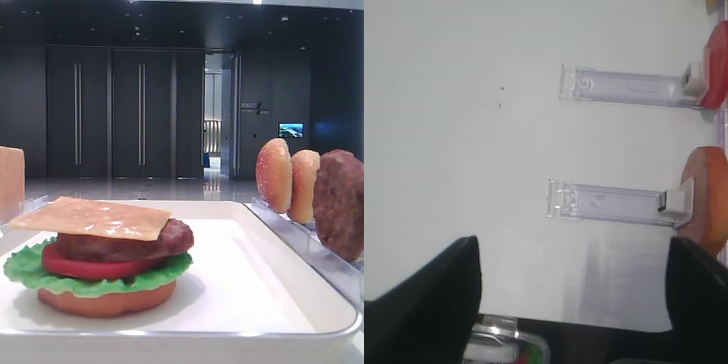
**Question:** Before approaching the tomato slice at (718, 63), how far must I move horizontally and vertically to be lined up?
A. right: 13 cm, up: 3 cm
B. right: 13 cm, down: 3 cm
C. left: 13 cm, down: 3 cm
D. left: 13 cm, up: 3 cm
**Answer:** A.

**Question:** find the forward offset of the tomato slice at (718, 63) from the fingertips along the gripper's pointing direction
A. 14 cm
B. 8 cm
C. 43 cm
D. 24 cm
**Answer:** D.

